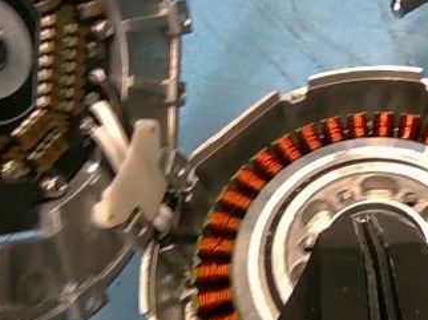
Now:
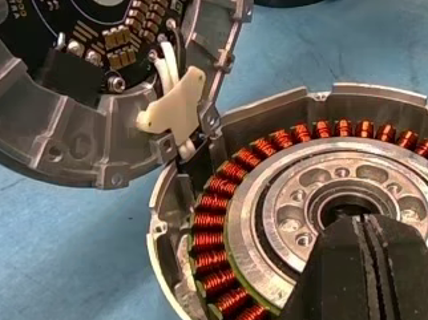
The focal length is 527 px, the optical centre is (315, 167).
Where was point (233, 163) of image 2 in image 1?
[220, 211]
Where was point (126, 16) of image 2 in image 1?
[36, 96]
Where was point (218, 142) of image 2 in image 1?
[196, 190]
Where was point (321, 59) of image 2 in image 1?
[274, 17]
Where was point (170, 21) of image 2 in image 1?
[94, 73]
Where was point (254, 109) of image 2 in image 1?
[225, 137]
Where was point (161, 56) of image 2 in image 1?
[97, 123]
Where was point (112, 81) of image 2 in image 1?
[46, 186]
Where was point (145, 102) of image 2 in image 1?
[97, 193]
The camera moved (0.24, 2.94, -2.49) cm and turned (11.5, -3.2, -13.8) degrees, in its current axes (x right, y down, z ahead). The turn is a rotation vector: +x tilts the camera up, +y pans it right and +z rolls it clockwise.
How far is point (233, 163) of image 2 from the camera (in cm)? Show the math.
Same point in image 1: (220, 211)
Lens distortion: small
Without the rotation = (220, 211) rotated by (-11.5, 3.2, 13.8) degrees = (226, 297)
Disparity in y = 297 - 163 = 134 px
Pixels from centre = 297 - 167 = 130 px
Depth = (focal length * move down - pixels from centre * move ahead) / disparity = (527 * 2.94 - 130 * (-2.49)) / 134 = (1549.38 - (-323.7)) / 134 = 1873.08 / 134 = 14.0 cm
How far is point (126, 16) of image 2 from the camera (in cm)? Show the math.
Same point in image 1: (36, 96)
Lens distortion: small
Without the rotation = (36, 96) rotated by (-11.5, 3.2, 13.8) degrees = (88, 144)
Disparity in y = 144 - 16 = 128 px
Pixels from centre = 144 - 167 = -23 px
Depth = (focal length * move down - pixels from centre * move ahead) / disparity = (527 * 2.94 - (-23) * (-2.49)) / 128 = (1549.38 - 57.27) / 128 = 1492.11 / 128 = 11.7 cm
